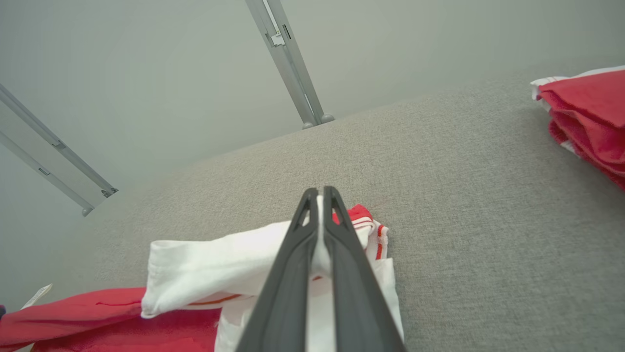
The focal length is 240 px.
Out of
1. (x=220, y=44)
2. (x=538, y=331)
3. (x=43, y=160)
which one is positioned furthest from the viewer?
(x=43, y=160)

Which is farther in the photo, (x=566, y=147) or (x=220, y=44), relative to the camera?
(x=220, y=44)

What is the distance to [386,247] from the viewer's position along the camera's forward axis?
184mm

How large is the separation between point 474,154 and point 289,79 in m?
0.560

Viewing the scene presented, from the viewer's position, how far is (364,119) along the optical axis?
14.87 inches

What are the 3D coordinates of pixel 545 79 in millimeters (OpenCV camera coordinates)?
(220, -92, 218)

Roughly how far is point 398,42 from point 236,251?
64.1 cm

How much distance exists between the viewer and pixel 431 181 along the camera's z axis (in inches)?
8.68

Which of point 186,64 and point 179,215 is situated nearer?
point 179,215

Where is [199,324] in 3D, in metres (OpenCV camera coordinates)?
(-0.094, 0.123, 0.197)

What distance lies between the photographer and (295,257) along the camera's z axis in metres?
0.071

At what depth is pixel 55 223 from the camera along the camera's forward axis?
0.906 m

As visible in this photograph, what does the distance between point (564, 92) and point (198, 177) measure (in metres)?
0.480

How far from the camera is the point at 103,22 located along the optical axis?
0.624 metres

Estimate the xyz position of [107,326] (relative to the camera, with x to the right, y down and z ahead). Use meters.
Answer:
(-0.205, 0.149, 0.230)

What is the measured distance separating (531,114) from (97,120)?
1.174 m

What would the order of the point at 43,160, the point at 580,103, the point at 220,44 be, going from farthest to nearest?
1. the point at 43,160
2. the point at 220,44
3. the point at 580,103

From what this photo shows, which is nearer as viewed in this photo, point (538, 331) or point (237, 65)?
point (538, 331)

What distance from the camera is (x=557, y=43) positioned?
52.6cm

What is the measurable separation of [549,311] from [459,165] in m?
0.127

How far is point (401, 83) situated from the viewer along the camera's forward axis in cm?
64.6

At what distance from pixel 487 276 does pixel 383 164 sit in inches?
5.47

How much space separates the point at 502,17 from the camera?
518 millimetres
